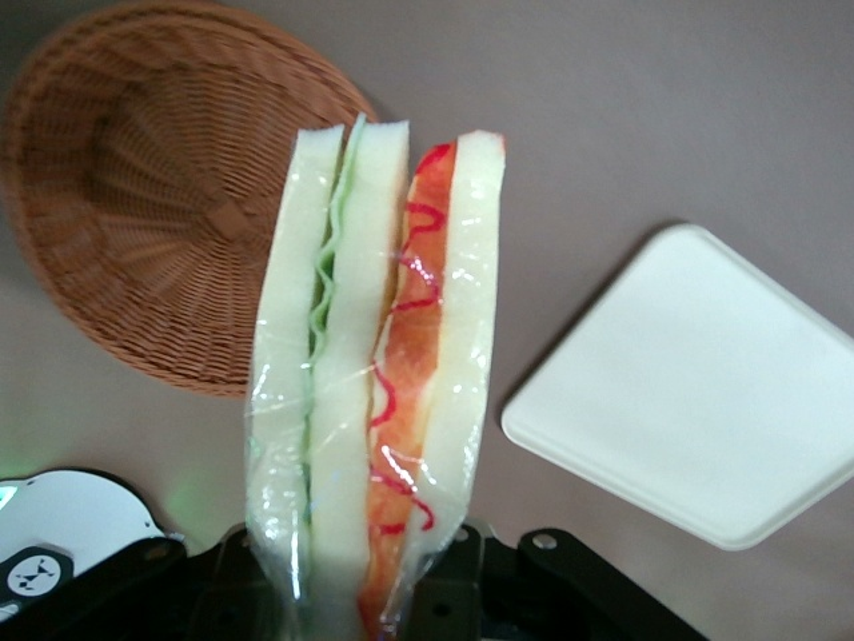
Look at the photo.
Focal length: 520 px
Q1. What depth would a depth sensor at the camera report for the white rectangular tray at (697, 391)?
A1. 0.514 m

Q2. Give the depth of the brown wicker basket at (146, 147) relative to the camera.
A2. 0.384 m

